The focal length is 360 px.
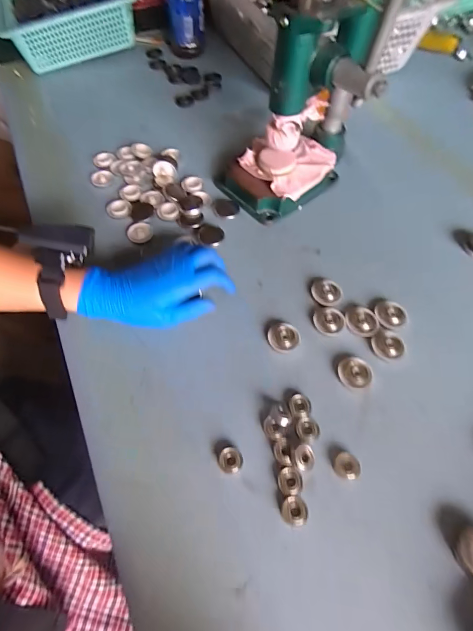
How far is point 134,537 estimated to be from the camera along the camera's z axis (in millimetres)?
295

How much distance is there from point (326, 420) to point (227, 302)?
159 millimetres

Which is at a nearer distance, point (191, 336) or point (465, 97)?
point (191, 336)

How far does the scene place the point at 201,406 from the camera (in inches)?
14.14

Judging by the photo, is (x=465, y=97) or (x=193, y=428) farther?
(x=465, y=97)

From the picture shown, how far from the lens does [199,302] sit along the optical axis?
1.290ft

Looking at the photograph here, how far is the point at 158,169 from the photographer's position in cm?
51.6

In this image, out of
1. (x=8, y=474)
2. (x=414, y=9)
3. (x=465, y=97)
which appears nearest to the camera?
(x=8, y=474)

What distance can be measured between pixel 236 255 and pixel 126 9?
1.987ft

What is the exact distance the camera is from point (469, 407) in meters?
0.371

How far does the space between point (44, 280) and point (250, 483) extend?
278 mm

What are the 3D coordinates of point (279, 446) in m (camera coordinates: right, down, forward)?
(0.037, 0.117, 0.340)

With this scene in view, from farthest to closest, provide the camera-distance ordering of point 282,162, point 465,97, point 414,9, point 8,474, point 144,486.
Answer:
point 465,97
point 414,9
point 282,162
point 8,474
point 144,486

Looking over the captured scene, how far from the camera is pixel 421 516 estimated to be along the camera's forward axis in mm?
324

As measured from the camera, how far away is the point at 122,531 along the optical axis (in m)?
0.297

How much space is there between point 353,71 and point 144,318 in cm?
32.9

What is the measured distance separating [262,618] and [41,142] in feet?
2.391

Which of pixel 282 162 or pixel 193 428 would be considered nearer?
pixel 193 428

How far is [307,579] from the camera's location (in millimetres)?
300

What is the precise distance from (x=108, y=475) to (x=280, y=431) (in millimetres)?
158

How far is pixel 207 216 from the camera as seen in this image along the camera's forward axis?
48.2 centimetres

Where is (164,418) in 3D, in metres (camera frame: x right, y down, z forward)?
(-0.071, 0.099, 0.351)

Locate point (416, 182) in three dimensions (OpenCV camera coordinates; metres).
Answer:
(0.243, -0.183, 0.505)
